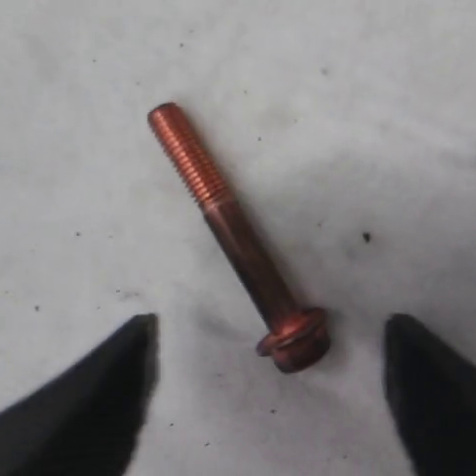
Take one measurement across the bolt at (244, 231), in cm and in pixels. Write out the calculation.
Actual span ≈ 7.4 cm
Edge pixels: (191, 120), (308, 366)
Span in the image = √((308 - 191)² + (366 - 120)²) = 272 px
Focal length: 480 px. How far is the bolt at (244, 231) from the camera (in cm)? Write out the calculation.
Distance = focal length × actual span / span in the image = 480 × 7.4 / 272 = 13.1 cm
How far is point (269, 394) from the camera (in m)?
0.143
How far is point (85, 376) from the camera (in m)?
0.083
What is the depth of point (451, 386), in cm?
8.3
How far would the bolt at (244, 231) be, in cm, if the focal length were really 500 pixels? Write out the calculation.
Distance = focal length × actual span / span in the image = 500 × 7.4 / 272 = 13.6 cm
